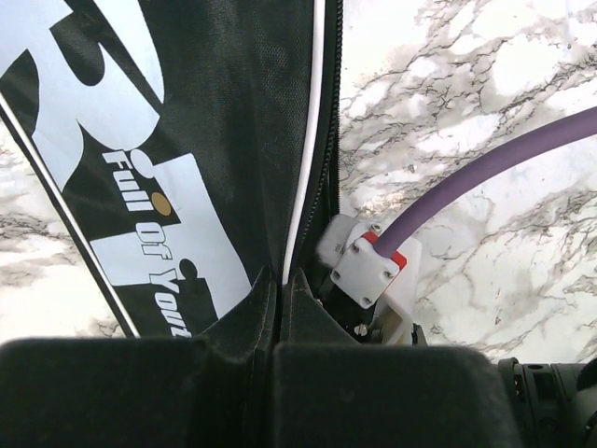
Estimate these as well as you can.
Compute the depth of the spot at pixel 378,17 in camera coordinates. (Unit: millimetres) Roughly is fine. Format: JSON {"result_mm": 243}
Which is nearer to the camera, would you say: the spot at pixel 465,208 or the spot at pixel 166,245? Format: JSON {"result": "spot at pixel 166,245"}
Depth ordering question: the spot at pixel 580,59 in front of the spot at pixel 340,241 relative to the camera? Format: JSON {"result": false}
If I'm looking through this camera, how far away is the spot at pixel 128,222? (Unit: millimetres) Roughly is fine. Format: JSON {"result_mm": 203}
